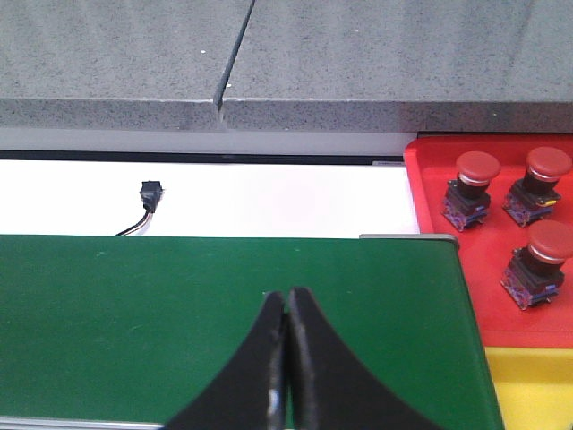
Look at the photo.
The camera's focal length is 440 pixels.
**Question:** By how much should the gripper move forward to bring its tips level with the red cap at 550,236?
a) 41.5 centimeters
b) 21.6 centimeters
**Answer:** b) 21.6 centimeters

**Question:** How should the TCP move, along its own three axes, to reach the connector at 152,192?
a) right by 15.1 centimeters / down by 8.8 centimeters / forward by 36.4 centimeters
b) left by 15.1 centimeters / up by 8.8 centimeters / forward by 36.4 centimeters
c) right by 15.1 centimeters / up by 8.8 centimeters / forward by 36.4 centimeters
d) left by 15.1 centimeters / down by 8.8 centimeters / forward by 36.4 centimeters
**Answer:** d) left by 15.1 centimeters / down by 8.8 centimeters / forward by 36.4 centimeters

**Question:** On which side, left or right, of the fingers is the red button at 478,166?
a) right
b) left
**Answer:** a) right

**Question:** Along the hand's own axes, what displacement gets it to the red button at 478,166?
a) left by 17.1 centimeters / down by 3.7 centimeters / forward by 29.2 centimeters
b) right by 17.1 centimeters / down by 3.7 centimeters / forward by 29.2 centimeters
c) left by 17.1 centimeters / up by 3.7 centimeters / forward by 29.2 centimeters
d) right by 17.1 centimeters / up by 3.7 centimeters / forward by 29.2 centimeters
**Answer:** b) right by 17.1 centimeters / down by 3.7 centimeters / forward by 29.2 centimeters

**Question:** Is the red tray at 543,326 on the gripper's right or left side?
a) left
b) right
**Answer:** b) right

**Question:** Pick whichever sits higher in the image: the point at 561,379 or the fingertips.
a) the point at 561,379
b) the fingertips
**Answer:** b) the fingertips

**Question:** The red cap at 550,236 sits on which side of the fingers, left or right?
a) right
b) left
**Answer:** a) right

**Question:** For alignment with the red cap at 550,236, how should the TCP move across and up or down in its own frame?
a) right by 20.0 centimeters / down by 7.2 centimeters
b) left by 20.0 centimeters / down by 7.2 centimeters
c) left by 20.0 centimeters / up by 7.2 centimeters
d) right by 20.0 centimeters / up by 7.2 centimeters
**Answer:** a) right by 20.0 centimeters / down by 7.2 centimeters

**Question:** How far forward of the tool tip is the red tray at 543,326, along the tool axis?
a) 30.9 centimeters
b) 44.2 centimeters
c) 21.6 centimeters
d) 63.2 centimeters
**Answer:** c) 21.6 centimeters

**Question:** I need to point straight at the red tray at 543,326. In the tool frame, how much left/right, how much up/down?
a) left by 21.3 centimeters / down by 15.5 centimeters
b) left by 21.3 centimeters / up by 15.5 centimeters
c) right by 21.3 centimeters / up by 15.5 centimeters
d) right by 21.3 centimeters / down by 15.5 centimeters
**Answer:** d) right by 21.3 centimeters / down by 15.5 centimeters

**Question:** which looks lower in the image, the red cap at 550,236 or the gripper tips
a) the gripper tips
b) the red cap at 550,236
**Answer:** a) the gripper tips

